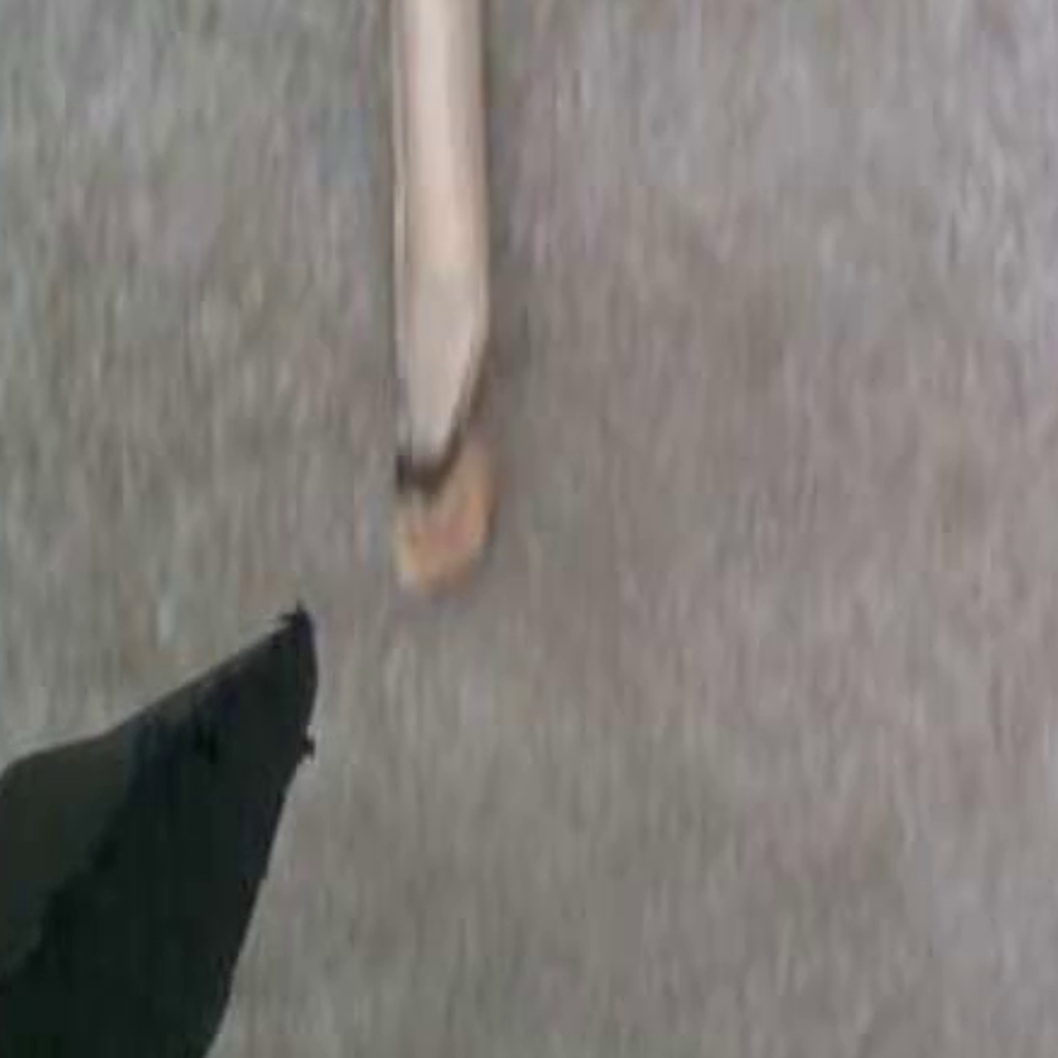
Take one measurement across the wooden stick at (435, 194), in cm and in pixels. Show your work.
Actual size ≈ 1.7 cm
Endpoints: (393, 195), (487, 194)
Size in the image = √((487 - 393)² + (195 - 194)²) = 94 px
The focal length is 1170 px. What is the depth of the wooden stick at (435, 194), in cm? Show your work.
Distance from the camera = focal length · actual size / size in the image = 1170 · 1.7 / 94 = 21.2 cm
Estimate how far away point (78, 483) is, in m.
0.228
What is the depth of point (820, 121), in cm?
22.5
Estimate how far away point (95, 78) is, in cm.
22.0
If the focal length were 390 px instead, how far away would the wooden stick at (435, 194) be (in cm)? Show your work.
Distance from the camera = focal length · actual size / size in the image = 390 · 1.7 / 94 = 7.1 cm
